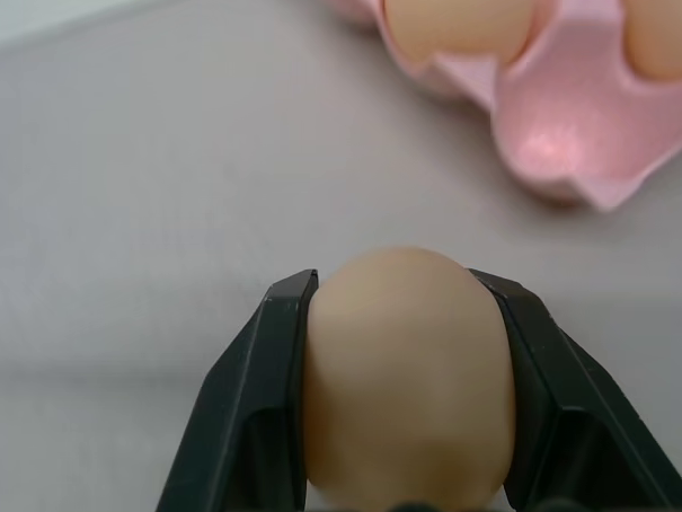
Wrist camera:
(1) Tell me the distance between the camera and the loose egg at [408, 379].
Solution: approx. 66 millimetres
(2) Tell me the distance between the camera and the spot at pixel [11, 502].
Solution: approx. 95 millimetres
(3) Tell me the distance between the camera and the spot at pixel [459, 319].
Solution: approx. 71 millimetres
(4) Tell me the distance between the camera and the spot at pixel [451, 47].
Solution: approx. 117 millimetres
(5) Tell me the distance between the camera and the spot at pixel [461, 365].
Solution: approx. 67 millimetres
